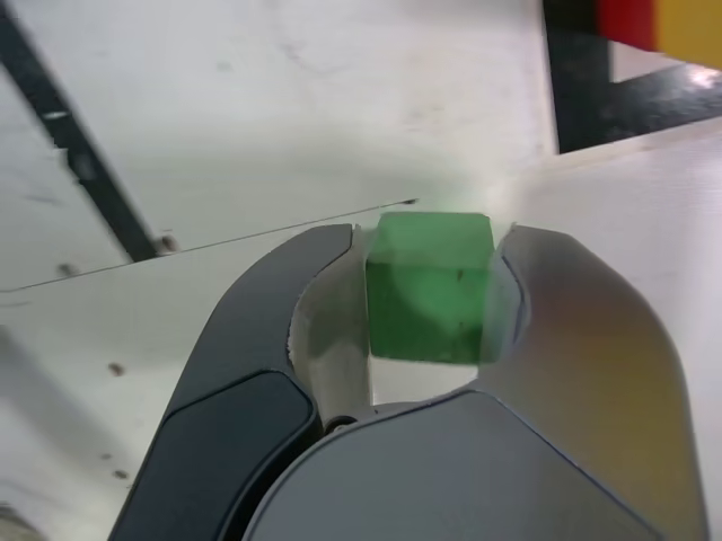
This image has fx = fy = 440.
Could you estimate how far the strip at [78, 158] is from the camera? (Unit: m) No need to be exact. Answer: 0.18 metres
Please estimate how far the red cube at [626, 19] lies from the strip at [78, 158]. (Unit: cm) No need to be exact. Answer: 20 centimetres
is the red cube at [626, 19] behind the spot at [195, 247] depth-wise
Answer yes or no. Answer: no
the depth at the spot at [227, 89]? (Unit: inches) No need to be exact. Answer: 6 inches
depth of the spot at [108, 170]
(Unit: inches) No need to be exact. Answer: 7 inches
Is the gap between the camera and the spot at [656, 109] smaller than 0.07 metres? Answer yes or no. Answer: no
